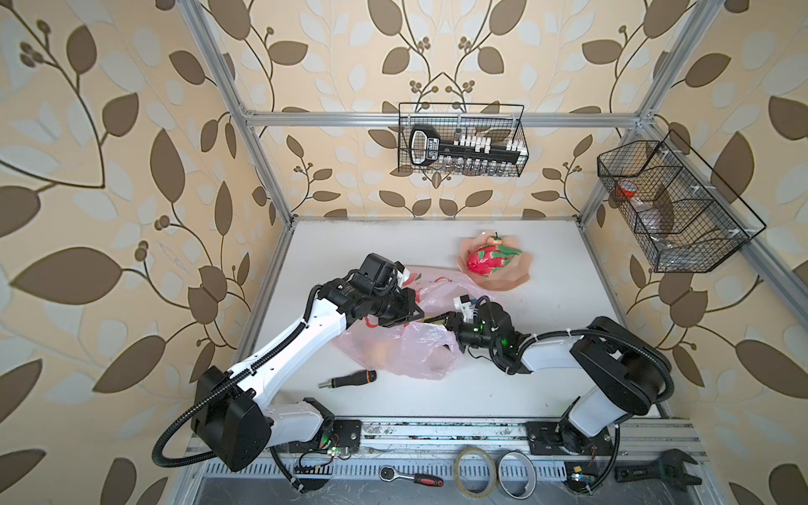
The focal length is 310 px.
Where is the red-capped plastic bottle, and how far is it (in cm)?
(655, 205), 84.0 cm
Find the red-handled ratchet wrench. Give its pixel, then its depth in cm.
(387, 473), 69.5 cm
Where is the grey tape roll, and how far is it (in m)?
(530, 468), 0.715 m
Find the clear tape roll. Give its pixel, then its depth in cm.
(492, 461), 68.4 cm
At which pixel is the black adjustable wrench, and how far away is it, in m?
(668, 467), 0.707 m
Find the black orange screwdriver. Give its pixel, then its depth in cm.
(367, 376), 81.9 cm
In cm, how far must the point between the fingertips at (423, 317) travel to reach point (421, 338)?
6.5
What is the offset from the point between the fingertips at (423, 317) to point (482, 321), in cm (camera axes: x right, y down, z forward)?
13.1, -0.5, -6.4
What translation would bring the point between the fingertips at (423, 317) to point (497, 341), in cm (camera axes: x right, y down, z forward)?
16.5, 4.0, -6.2
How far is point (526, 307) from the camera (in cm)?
98.6
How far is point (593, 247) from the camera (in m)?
1.195
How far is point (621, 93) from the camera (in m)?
0.883
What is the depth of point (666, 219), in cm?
80.9
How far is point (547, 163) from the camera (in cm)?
107.3
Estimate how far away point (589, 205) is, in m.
1.187
